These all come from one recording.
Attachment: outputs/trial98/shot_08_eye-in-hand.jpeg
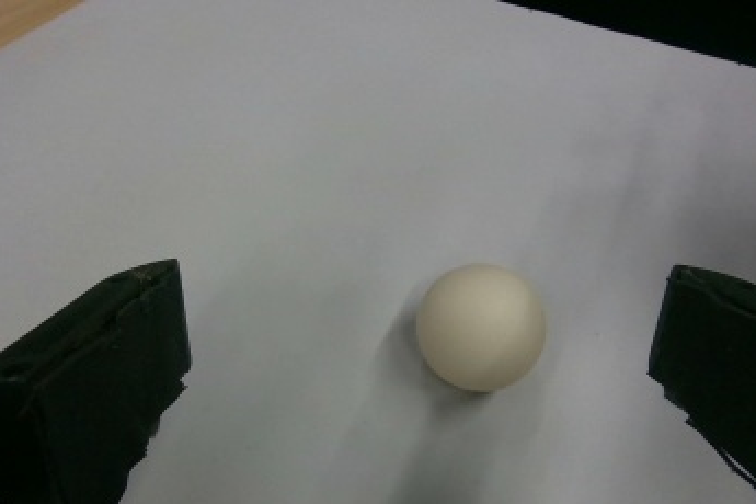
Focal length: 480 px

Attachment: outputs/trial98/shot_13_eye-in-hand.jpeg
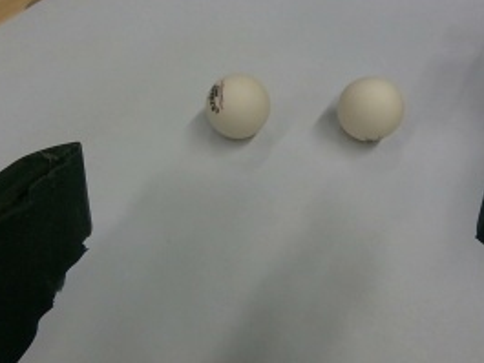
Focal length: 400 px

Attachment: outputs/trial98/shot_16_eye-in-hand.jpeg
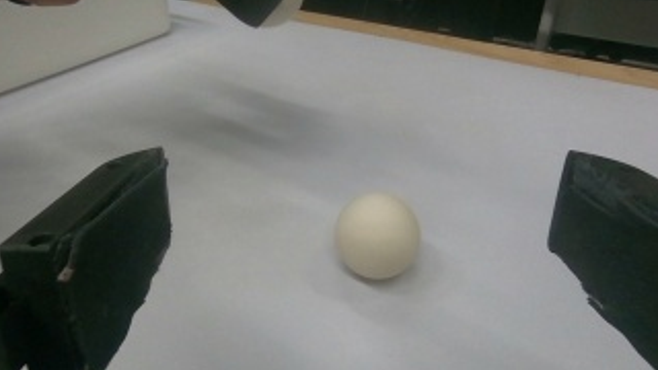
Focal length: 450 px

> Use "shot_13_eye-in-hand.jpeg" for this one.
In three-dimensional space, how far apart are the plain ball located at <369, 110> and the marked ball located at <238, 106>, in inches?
Around 3.0 inches, point to point.
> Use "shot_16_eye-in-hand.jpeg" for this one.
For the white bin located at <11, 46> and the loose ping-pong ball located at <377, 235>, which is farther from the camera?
That's the white bin.
